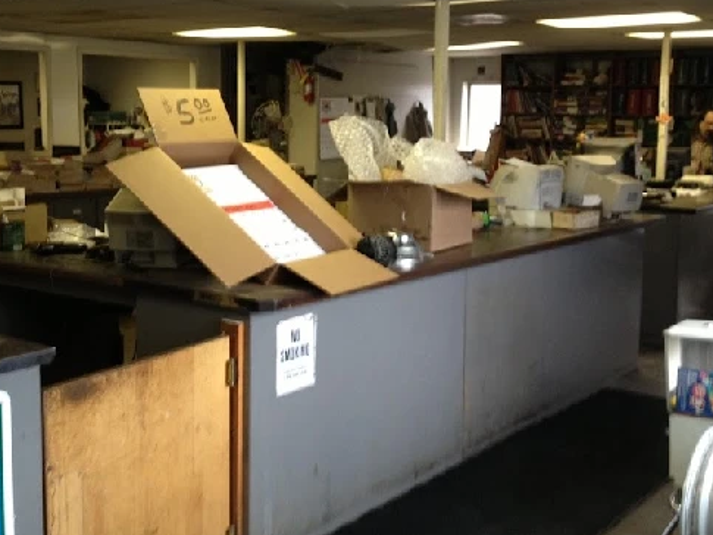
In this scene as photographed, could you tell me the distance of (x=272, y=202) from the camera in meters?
3.83

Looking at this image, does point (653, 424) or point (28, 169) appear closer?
point (653, 424)

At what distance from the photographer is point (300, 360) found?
11.0 ft

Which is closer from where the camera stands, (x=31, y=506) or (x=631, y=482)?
(x=31, y=506)

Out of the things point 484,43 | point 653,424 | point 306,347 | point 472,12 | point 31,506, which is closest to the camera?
point 31,506

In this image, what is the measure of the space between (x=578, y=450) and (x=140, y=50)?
710 centimetres

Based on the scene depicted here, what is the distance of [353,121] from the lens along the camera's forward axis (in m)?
4.39

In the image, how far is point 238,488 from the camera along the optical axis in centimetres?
323

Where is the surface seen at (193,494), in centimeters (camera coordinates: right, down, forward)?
(-50, 69, 308)

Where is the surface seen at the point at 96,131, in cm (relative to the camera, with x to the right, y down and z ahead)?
(-277, -145, 1054)

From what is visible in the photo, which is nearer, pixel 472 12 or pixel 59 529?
pixel 59 529

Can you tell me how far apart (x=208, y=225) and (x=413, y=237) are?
1084 mm

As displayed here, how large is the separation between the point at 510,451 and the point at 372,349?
1111 mm

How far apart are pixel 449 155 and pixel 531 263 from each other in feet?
2.32

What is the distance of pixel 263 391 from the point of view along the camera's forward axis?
10.6 ft

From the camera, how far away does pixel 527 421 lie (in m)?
4.75

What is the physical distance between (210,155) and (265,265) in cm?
68

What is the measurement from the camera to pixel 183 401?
3.00 metres

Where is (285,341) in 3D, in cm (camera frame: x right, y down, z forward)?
(-23, 24, 327)

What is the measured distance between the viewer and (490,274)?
4315 millimetres

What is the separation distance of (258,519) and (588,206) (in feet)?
9.34

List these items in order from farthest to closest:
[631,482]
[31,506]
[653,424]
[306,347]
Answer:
[653,424] > [631,482] > [306,347] > [31,506]

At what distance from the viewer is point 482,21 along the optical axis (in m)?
7.27
